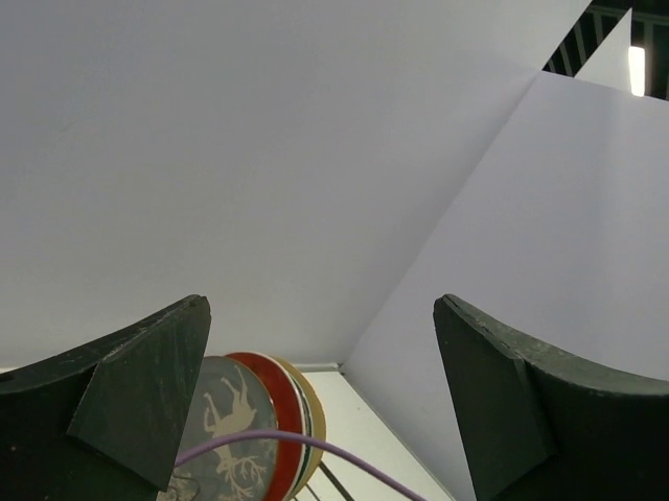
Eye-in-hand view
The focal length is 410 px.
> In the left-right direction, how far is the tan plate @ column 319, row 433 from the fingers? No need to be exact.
Relative to the jaws, the side-to-side position of the tan plate @ column 319, row 433 is 18 millimeters to the left.
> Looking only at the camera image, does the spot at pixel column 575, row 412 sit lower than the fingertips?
Yes.
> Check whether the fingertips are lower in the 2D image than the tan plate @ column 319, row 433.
No.
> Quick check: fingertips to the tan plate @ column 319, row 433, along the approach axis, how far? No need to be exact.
The tan plate @ column 319, row 433 lies ahead of the gripper tips, along the gripper axis, by 73 millimeters.
